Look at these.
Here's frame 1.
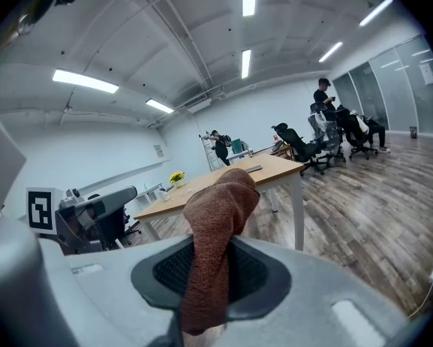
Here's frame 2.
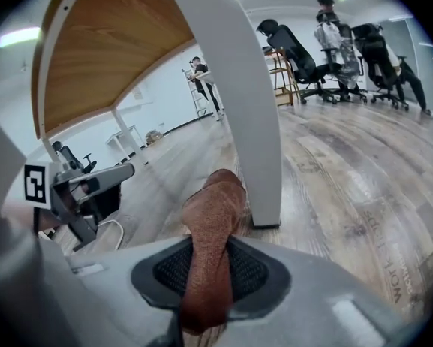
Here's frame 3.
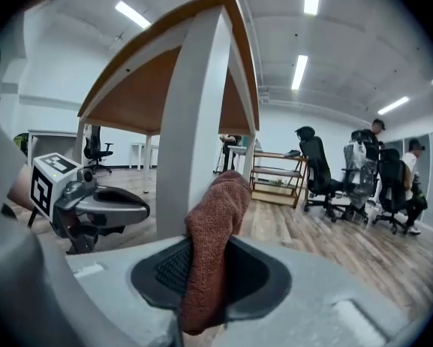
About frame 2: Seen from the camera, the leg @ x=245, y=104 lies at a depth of 0.09 meters.
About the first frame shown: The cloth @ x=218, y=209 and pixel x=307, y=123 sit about 5.57 meters from each other.
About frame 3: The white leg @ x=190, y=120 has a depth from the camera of 0.10 meters.
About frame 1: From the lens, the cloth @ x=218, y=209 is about 0.10 meters away.
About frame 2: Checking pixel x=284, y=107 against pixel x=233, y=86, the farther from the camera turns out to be pixel x=284, y=107.
